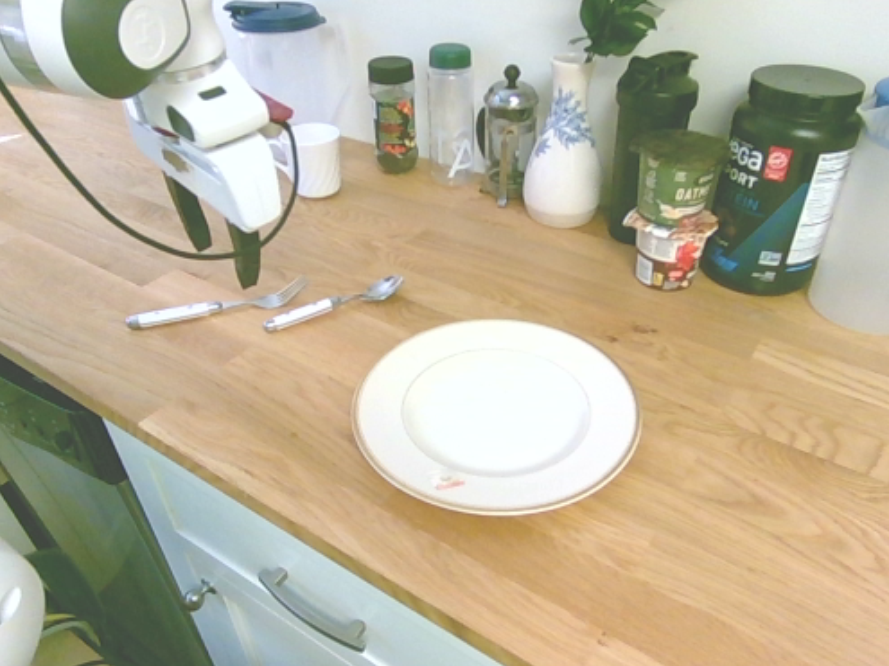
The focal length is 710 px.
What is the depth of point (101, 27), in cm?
43.7
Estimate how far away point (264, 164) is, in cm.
58.3
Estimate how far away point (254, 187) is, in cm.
58.4
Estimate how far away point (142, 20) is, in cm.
45.8
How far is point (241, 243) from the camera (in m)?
0.655
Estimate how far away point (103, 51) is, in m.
0.444
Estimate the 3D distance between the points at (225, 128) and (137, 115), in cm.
8.9
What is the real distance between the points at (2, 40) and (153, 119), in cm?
12.9
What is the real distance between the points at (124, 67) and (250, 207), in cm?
15.1
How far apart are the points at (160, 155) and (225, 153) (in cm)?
13.5
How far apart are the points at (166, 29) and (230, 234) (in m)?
0.202
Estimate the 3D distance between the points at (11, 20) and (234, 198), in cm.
18.6
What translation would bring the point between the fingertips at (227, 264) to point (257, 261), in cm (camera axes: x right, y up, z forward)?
4.3, -0.2, -4.1
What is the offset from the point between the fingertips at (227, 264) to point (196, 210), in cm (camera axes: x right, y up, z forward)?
-2.7, 5.3, -1.2
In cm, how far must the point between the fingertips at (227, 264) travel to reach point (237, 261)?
6.4
